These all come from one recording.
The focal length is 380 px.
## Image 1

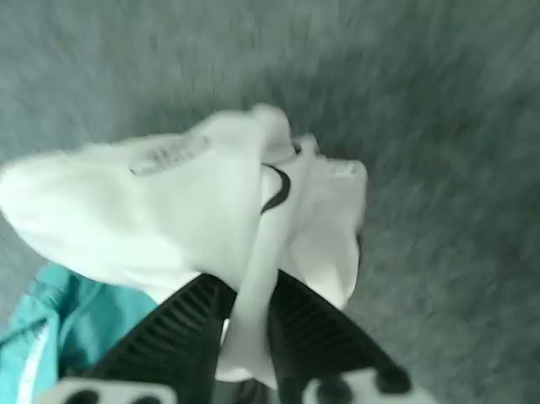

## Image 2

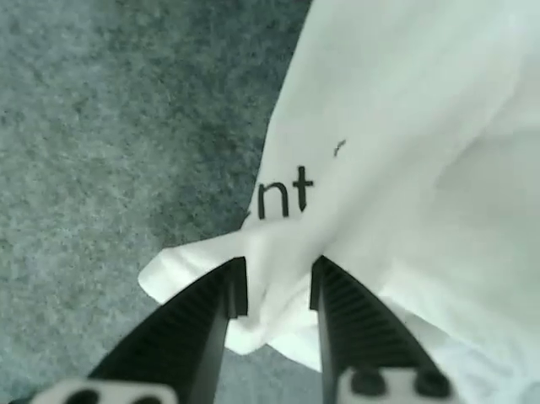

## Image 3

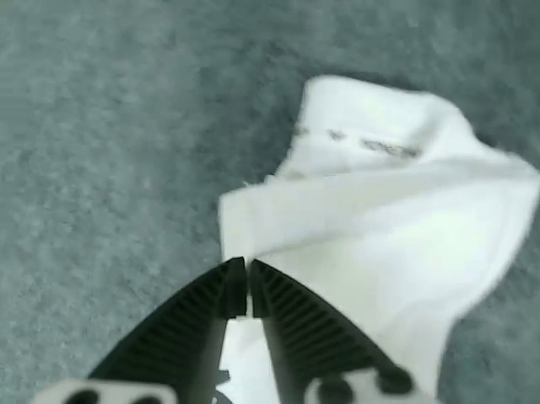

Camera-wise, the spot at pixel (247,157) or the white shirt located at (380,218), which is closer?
the white shirt located at (380,218)
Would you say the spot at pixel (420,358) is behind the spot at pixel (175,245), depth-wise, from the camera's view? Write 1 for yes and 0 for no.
0
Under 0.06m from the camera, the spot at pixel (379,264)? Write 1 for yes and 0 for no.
0
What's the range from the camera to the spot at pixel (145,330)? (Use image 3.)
0.093m
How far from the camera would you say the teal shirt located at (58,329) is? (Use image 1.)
0.217m
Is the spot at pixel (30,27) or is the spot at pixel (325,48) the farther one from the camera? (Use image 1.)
the spot at pixel (30,27)
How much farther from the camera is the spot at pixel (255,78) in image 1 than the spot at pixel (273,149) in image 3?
0.044m
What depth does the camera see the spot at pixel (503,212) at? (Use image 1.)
0.200m
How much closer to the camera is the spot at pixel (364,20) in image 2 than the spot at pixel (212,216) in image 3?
0.071m
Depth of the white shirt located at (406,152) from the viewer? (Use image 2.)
0.129m
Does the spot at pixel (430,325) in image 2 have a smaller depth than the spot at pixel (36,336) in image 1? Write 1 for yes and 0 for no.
1
